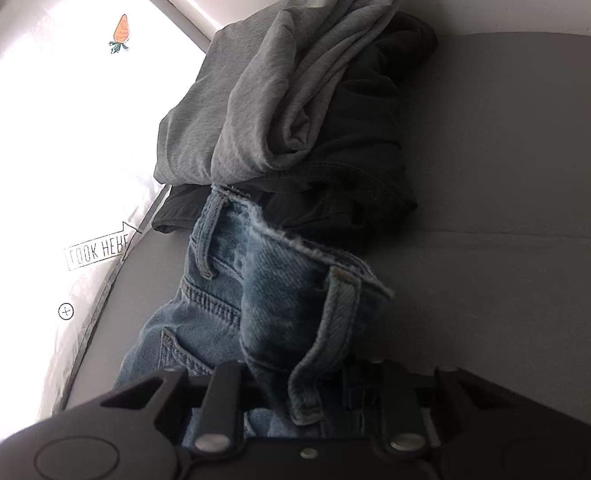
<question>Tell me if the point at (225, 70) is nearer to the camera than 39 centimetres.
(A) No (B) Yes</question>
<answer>(B) Yes</answer>
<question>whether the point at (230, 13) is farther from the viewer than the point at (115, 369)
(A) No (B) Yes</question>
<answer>(B) Yes</answer>
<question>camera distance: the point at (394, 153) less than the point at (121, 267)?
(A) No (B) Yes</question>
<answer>(B) Yes</answer>
